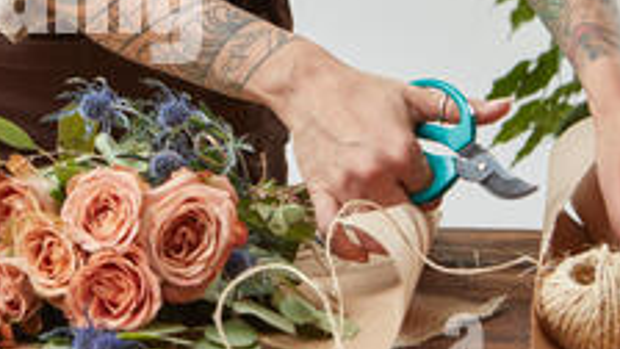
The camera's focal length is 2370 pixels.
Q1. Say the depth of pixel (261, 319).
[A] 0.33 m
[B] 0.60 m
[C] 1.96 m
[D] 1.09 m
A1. C

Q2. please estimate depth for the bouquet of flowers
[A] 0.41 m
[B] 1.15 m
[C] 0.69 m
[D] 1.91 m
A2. D

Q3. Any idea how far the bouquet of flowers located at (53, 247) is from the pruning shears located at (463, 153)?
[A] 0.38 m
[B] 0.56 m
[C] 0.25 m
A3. A

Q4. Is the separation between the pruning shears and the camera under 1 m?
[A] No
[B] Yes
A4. A

